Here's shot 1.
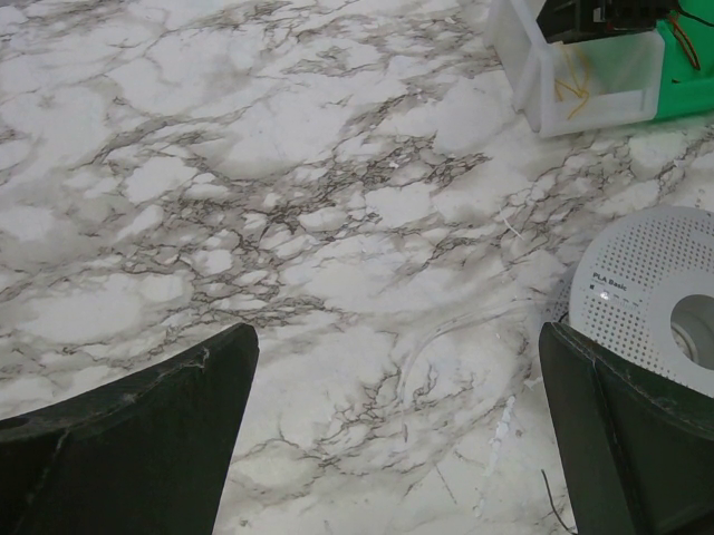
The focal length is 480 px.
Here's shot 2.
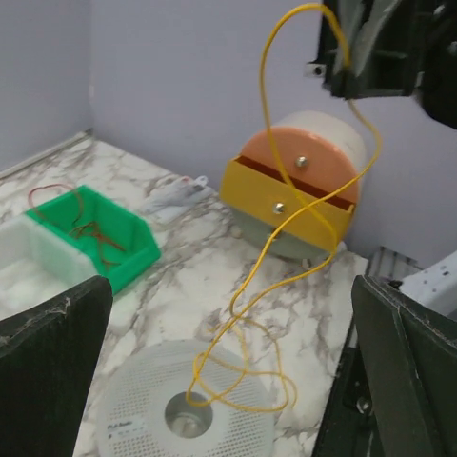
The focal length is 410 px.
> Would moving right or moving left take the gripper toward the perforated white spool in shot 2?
left
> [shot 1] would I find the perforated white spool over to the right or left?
right
